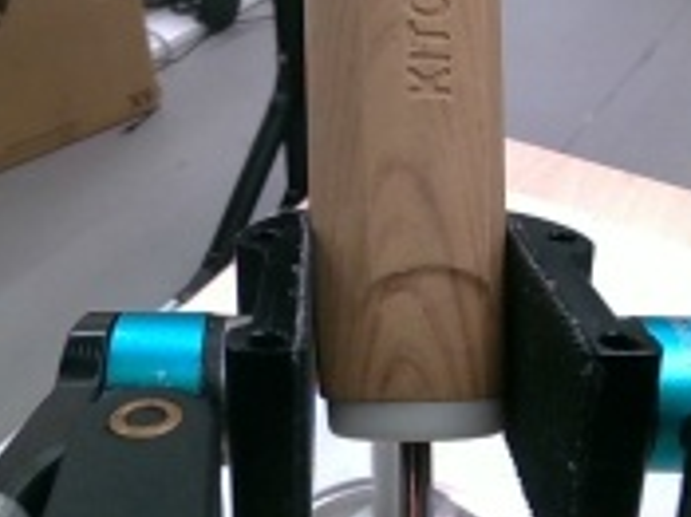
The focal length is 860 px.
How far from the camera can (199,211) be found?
174.7cm

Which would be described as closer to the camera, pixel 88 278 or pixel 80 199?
pixel 88 278

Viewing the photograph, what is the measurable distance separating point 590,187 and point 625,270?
129 mm

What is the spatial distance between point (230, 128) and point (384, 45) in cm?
195.5

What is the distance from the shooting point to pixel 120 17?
6.158ft

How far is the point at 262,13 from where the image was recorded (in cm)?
252.1

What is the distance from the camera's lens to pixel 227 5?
2398 millimetres

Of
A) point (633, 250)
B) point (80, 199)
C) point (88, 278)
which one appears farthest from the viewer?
point (80, 199)

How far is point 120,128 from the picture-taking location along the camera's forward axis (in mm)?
2006

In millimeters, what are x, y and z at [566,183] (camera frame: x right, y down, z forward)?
(185, -63, 722)

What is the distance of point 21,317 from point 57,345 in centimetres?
10.5

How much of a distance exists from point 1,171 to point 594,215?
4.965 ft

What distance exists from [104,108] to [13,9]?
0.32m

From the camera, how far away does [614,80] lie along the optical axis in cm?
220.6

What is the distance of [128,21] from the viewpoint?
189.1 centimetres

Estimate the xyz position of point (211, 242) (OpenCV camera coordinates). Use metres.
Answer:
(-0.253, -0.030, 1.609)

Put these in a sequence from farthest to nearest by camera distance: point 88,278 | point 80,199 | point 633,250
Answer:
point 80,199, point 88,278, point 633,250

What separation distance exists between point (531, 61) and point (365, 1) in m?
2.33

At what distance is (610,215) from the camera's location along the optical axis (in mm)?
689

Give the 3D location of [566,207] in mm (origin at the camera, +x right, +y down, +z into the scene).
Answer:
(175, -41, 684)

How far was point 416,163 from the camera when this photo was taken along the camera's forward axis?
0.09m
